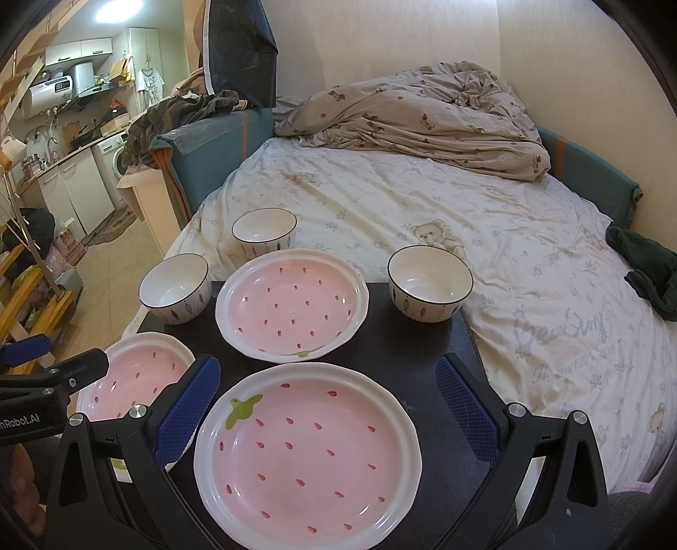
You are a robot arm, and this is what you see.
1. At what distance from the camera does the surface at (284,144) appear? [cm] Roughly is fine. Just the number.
106
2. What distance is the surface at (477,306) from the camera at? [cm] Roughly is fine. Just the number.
33
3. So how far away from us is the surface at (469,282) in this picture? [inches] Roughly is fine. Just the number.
12
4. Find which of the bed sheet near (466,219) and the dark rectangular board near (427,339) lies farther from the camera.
bed sheet
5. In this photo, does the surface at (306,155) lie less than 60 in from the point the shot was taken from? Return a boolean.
true
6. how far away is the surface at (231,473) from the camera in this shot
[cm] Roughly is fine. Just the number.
18
